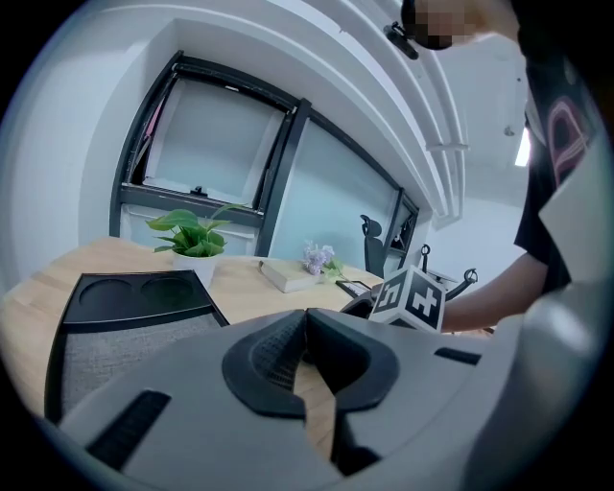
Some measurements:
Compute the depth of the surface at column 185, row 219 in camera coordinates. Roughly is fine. 22 centimeters
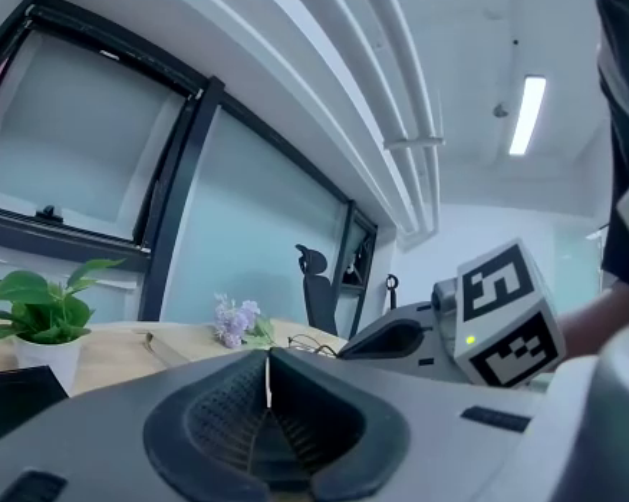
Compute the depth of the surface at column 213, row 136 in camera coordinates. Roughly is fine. 94 centimeters
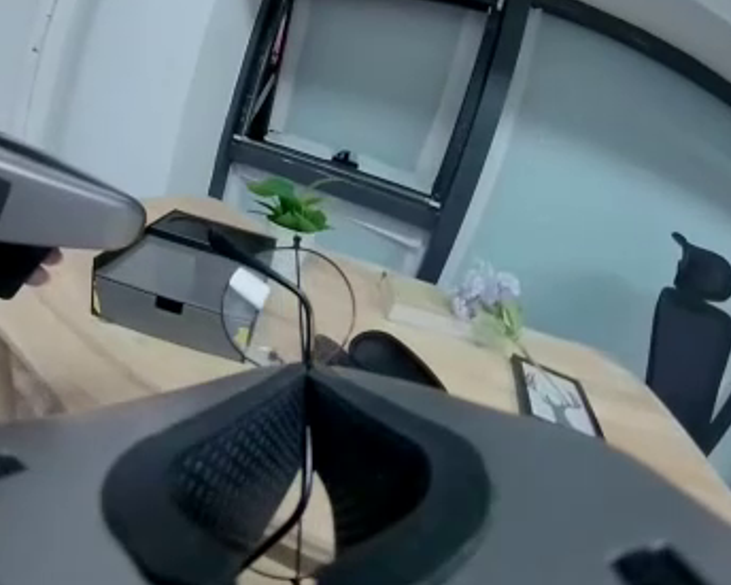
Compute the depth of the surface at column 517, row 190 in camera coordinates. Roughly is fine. 108 centimeters
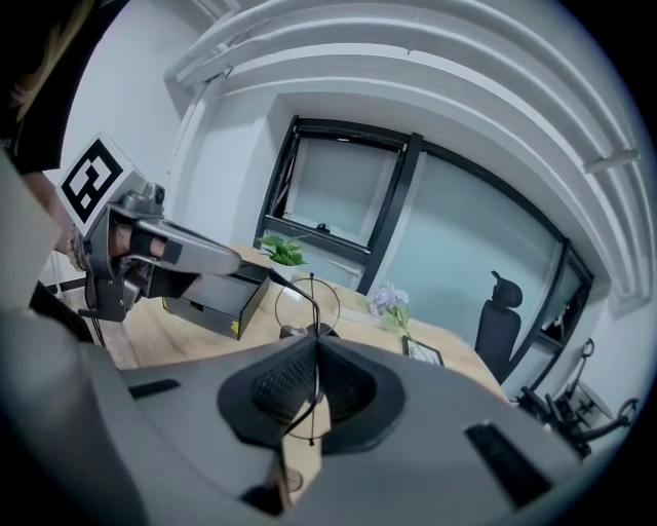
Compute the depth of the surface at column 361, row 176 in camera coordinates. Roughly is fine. 105 centimeters
